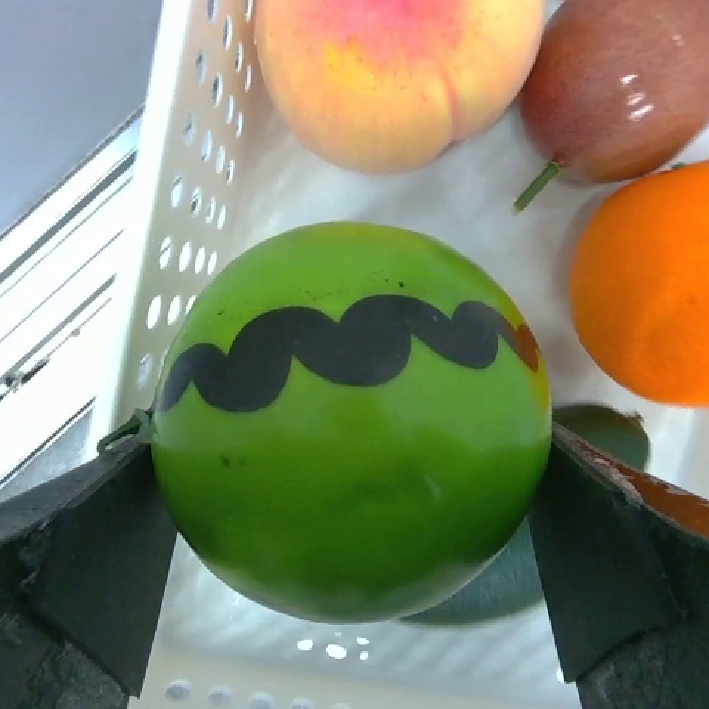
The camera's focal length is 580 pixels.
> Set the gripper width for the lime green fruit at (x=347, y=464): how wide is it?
About 7.0 centimeters.
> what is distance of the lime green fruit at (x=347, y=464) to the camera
About 8.8 centimeters.
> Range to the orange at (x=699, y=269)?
About 16.2 centimeters.
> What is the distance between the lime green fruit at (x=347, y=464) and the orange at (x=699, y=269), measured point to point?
About 12.9 centimeters.
